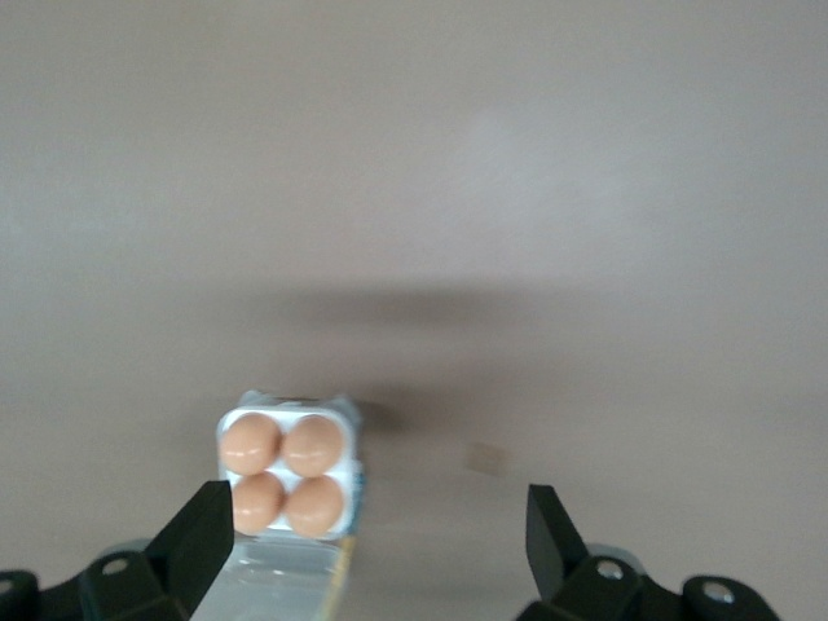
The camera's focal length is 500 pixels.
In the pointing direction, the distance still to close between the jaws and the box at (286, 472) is 20cm.
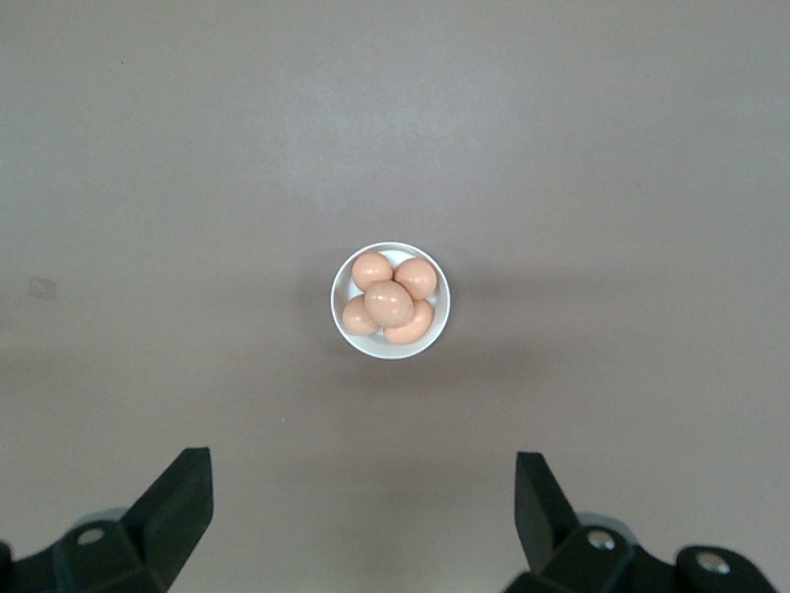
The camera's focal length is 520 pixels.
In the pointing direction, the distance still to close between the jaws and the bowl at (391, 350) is 37cm.
